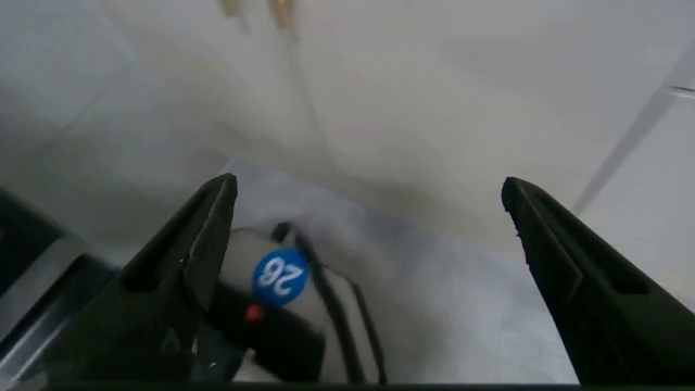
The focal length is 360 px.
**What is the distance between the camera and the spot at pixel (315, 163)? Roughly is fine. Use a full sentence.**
From the lens, the spot at pixel (315, 163) is about 71 cm away.

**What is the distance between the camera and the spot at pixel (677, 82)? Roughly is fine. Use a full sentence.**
From the lens, the spot at pixel (677, 82) is about 26 cm away.

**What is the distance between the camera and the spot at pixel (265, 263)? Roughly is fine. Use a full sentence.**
From the lens, the spot at pixel (265, 263) is about 63 cm away.

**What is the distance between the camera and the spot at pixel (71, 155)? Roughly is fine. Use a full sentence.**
From the lens, the spot at pixel (71, 155) is about 68 cm away.

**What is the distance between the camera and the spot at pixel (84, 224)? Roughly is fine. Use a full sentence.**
From the lens, the spot at pixel (84, 224) is about 75 cm away.

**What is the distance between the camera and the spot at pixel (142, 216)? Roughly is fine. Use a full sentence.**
From the lens, the spot at pixel (142, 216) is about 86 cm away.

